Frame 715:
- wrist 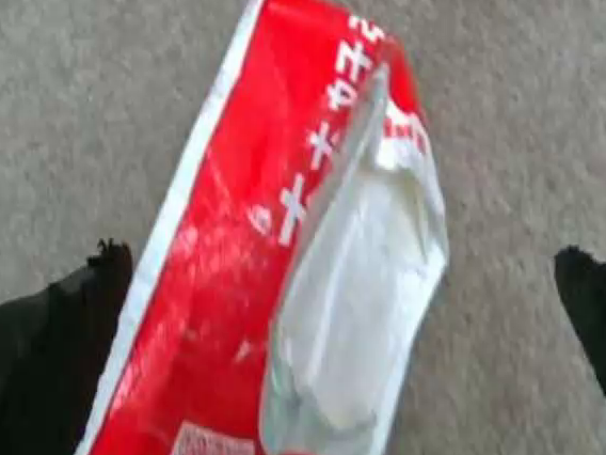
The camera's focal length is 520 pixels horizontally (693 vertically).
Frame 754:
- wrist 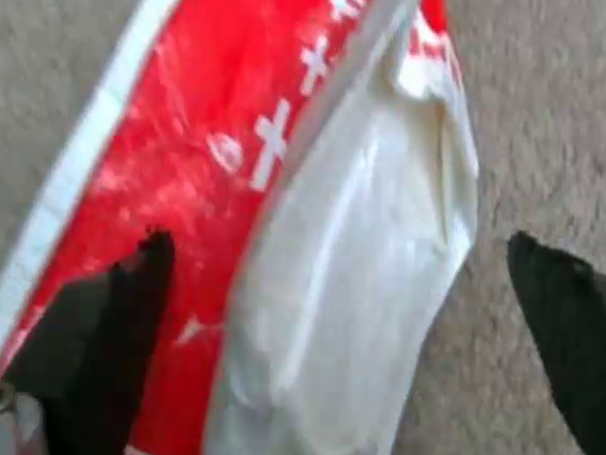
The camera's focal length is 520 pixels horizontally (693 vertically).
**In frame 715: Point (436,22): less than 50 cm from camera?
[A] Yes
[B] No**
A

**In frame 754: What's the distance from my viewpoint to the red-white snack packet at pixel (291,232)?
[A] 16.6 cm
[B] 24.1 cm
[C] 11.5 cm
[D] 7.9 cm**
C

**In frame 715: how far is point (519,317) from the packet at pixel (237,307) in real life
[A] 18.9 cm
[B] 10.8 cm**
B

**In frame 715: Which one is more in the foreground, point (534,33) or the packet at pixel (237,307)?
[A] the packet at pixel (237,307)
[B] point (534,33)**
A

